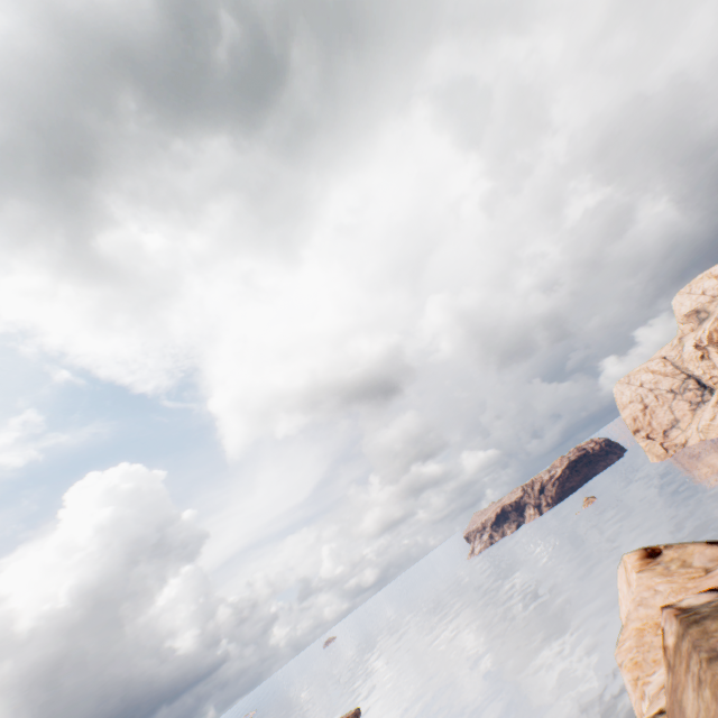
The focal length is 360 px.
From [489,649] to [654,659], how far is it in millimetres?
86064

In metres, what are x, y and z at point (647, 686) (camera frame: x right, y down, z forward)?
(9.74, 11.02, 12.10)

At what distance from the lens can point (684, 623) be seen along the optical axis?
5.66 meters

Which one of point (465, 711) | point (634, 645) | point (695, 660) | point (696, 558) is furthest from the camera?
point (465, 711)

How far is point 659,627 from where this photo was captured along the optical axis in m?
14.2

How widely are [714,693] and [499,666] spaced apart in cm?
8714

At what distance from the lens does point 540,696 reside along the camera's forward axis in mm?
52875

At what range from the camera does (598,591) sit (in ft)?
228

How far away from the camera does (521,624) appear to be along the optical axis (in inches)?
3127

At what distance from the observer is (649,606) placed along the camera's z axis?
611 inches

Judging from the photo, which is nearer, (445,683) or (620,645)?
(620,645)

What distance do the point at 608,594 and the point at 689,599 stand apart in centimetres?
8122

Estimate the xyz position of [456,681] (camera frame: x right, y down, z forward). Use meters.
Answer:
(20.44, 67.94, 75.62)

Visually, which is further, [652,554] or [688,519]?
[688,519]

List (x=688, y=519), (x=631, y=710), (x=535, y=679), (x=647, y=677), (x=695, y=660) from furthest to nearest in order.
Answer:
(x=688, y=519)
(x=535, y=679)
(x=631, y=710)
(x=647, y=677)
(x=695, y=660)

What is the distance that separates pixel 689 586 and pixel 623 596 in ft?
31.7

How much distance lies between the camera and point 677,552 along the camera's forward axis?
18516mm

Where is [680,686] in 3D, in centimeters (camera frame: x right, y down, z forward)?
(476, 484, 531)

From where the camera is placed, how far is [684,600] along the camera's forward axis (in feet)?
22.3

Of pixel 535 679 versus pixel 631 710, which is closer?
pixel 631 710

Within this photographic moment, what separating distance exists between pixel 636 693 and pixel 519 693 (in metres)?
61.8

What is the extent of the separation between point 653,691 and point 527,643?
3024 inches

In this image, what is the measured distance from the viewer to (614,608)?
6050 centimetres
